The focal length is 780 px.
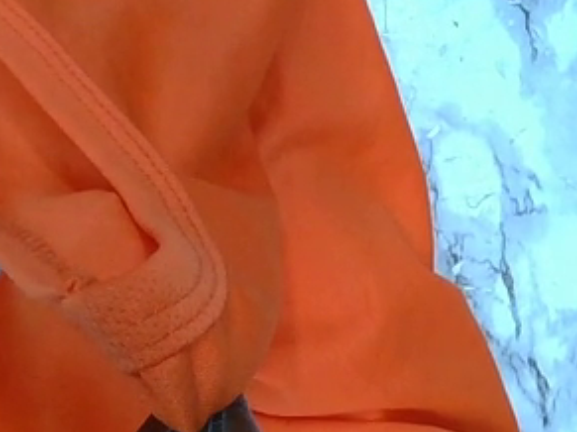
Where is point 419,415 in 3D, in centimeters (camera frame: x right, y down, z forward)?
(4.6, 7.0, 26.9)

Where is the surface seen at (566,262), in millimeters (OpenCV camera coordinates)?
(114, 20, 327)

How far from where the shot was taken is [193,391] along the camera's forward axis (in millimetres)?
130

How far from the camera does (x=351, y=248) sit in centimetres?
26.3

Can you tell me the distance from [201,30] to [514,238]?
161 millimetres

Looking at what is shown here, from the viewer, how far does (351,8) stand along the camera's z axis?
27.5cm

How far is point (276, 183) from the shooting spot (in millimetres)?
258

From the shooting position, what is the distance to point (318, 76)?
26.9cm

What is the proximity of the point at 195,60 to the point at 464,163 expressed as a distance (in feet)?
0.444

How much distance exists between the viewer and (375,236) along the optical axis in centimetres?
26.9

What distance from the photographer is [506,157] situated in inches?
12.72

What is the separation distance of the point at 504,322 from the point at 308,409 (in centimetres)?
10.8

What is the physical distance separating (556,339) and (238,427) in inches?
9.57

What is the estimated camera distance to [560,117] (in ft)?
1.069

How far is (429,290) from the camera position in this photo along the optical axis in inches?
10.79

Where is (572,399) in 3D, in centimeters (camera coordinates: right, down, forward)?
(11.9, 7.7, 32.7)
